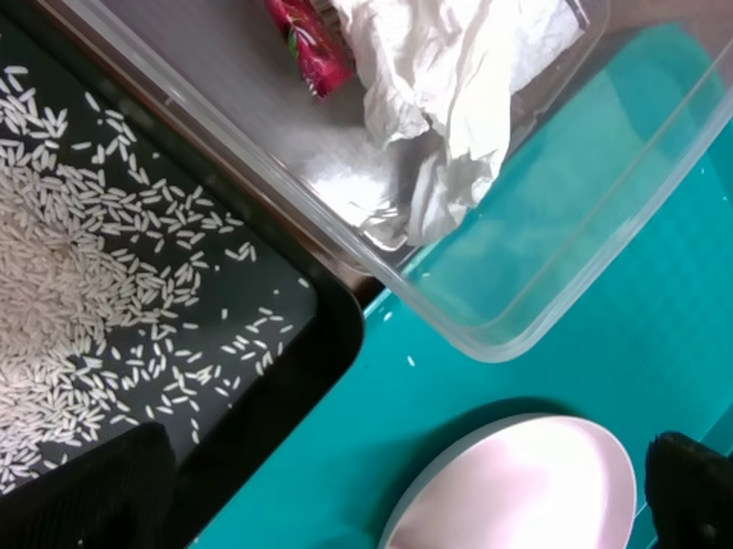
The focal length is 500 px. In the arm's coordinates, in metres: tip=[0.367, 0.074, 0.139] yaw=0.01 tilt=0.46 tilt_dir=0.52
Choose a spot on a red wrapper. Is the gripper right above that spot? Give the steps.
Red wrapper: at (321, 55)
Going straight down, the gripper lands at: (279, 278)
Offset right in the image ~ 0.009 m
Offset up in the image ~ 0.087 m
Image right, in the arm's axes = (cos(yaw), sin(yaw)) = (cos(0.01), sin(0.01)) = (1.000, 0.010)
Image up, in the arm's axes = (-sin(yaw), cos(yaw)) = (-0.010, 1.000)
Move = offset right * image right + offset up * image up = 0.009 * (1.000, 0.010) + 0.087 * (-0.010, 1.000) = (0.008, 0.087) m
Target = tip + move = (0.367, 0.074) + (0.008, 0.087) = (0.375, 0.161) m
Length of the move = sqrt(0.008**2 + 0.087**2) = 0.087 m
Lined up (within 0.02 m)? 0.087 >= 0.02, so no
